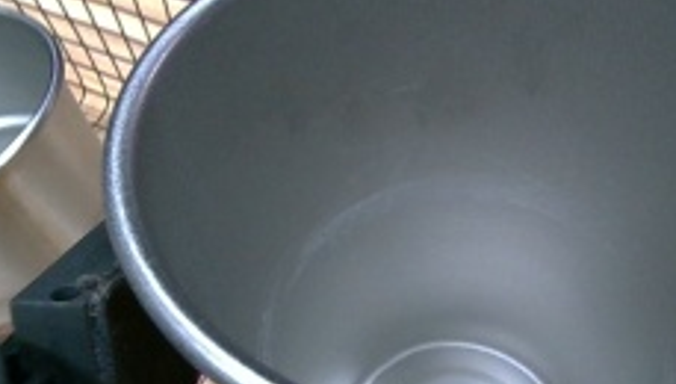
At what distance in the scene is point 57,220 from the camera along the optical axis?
0.173 meters

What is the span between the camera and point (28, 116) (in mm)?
210

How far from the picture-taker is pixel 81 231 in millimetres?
182

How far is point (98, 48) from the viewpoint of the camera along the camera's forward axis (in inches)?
12.07

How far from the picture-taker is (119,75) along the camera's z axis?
29.2 centimetres

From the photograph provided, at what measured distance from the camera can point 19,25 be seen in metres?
0.183

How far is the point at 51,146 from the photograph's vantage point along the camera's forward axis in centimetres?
16.3

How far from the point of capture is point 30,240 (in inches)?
6.64
